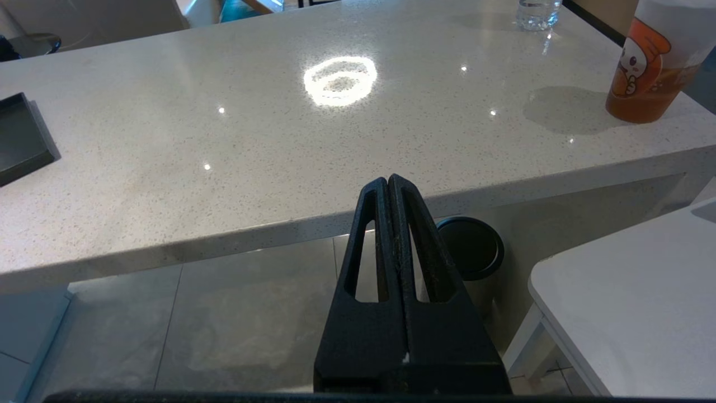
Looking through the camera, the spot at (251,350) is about 109.5 centimetres away.
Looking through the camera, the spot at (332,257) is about 127.9 centimetres away.
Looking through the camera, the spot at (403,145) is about 43.5 centimetres away.
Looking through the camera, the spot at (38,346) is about 107.7 centimetres away.
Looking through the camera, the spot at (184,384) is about 105.0 centimetres away.
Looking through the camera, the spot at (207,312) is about 119.1 centimetres away.
